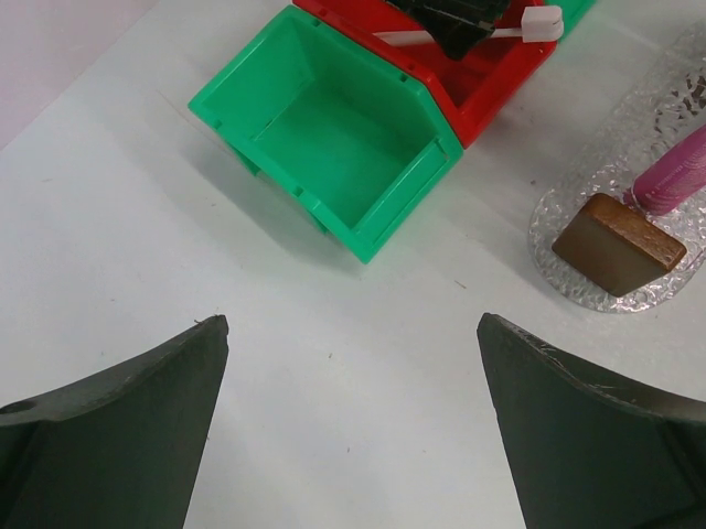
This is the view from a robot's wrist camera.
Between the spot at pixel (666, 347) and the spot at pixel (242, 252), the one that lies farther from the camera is the spot at pixel (242, 252).
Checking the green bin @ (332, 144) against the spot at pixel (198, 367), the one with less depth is the spot at pixel (198, 367).
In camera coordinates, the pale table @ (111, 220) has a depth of 0.42 meters.
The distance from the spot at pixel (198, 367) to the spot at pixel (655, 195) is 0.27 meters.
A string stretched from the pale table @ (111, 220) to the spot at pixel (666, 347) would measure 0.49 meters.
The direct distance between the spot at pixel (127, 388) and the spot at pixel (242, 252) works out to 0.30 meters.
